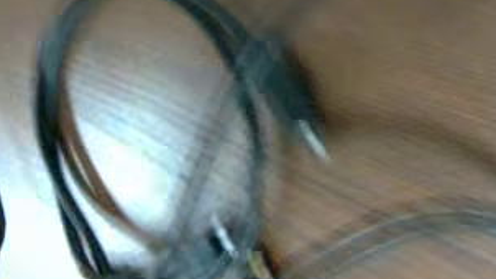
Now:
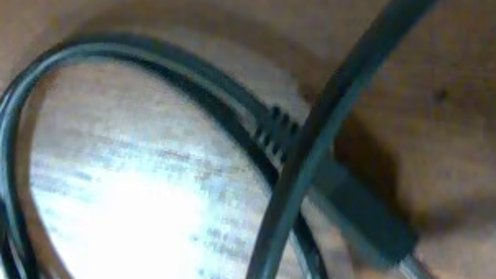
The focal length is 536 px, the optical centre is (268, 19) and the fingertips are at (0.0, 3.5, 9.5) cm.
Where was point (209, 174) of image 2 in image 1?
[199, 81]
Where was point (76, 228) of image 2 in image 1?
[96, 114]
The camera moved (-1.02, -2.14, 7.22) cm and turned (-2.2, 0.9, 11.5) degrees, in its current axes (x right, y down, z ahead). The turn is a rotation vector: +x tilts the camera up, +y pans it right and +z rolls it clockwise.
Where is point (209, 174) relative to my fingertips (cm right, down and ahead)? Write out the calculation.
In image 1: (199, 81)
Lens distortion: small
Corrected for the turn = (199, 81) rotated by (2.2, -0.9, -11.5) degrees = (202, 74)
Shift in y = 74 − 174 = -100 px
Pixels from centre = 74 − 19 = 55 px
Depth = (focal length × move down − pixels from centre × move ahead) / shift = (536 × (-2.14) − 55 × 7.22) / (-100) = (-1147.04 − 397.1) / (-100) = -1544.14 / (-100) = 15.4 cm
Right of the camera = (x − centre x) × depth / focal length = (209 − 268) × 15.4 / 536 = -1.7 cm
Down from the camera = (y − centre y) × depth / focal length = (174 − 19) × 15.4 / 536 = 4.5 cm
From the fingertips = (right, down, depth) − fingertips = (-1.7, 4.5, 15.4) − (0.0, 3.5, 9.5) = (-1.7, 1.0, 5.9) cm
Between the fingers? no
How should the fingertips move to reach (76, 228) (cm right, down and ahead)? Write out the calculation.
In image 1: (96, 114)
Lens distortion: small
Corrected for the turn = (96, 114) rotated by (2.2, -0.9, -11.5) degrees = (108, 127)
Shift in y = 127 − 228 = -101 px
Pixels from centre = 127 − 19 = 108 px
Depth = (focal length × move down − pixels from centre × move ahead) / shift = (536 × (-2.14) − 108 × 7.22) / (-101) = (-1147.04 − 779.76) / (-101) = -1926.8 / (-101) = 19.1 cm
Right of the camera ≈ -6.9 cm
Down from the camera ≈ 7.6 cm
From the fingertips = (right, down, depth) − fingertips = (-6.9, 7.6, 19.1) − (0.0, 3.5, 9.5) = (-6.9, 4.1, 9.6) cm
Between the fingers? no
